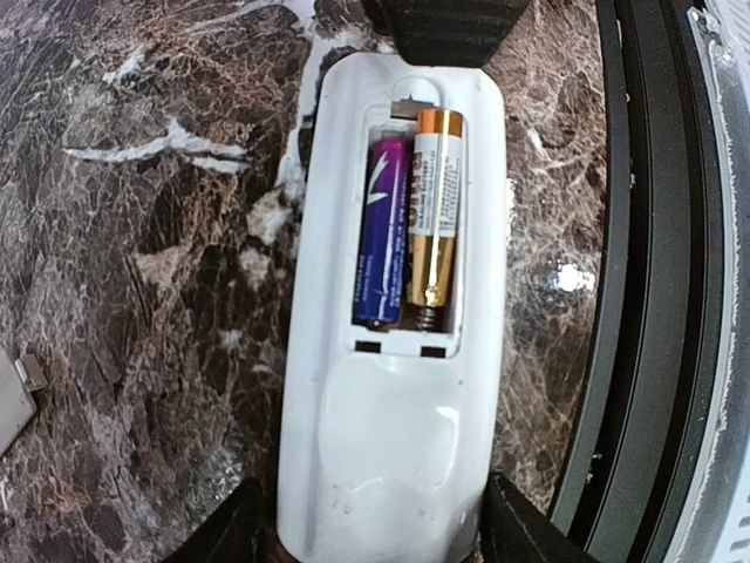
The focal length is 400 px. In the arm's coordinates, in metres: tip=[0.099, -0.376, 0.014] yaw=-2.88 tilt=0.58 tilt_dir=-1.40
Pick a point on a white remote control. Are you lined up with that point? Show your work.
White remote control: pixel (393, 411)
Going straight down, the gripper lands at: (374, 496)
Error right in the image ≈ 0.003 m
Error up in the image ≈ 0.025 m
Image right, in the arm's axes = (cos(yaw), sin(yaw)) = (cos(-2.88), sin(-2.88)) = (-0.966, -0.259)
Image up, in the arm's axes = (-sin(yaw), cos(yaw)) = (0.259, -0.966)
Move = error right × image right + error up × image up = 0.003 × (-0.966, -0.259) + 0.025 × (0.259, -0.966) = (0.004, -0.025) m
New position = tip + move = (0.099, -0.376) + (0.004, -0.025) = (0.103, -0.401) m
Distance to move = √(0.004² + (-0.025)²) = 0.025 m
Lined up (within 0.02 m)? 0.025 ≥ 0.02, so no
